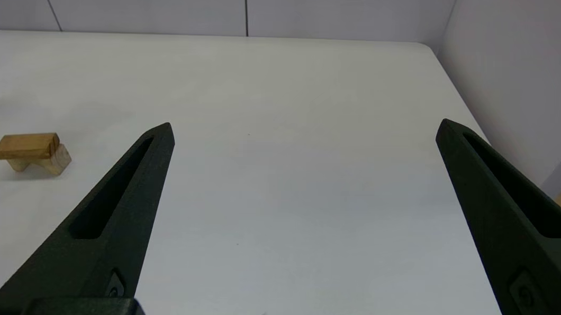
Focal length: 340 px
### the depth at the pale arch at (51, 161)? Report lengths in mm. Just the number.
370

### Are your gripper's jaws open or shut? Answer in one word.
Open

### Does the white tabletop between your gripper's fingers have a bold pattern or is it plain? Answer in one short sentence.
The tabletop is plain, with no bold pattern.

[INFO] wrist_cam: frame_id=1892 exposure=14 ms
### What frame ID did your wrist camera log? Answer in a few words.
Frame ID 1892

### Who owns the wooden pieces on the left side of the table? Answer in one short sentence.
I can't tell from the photo who owns them.

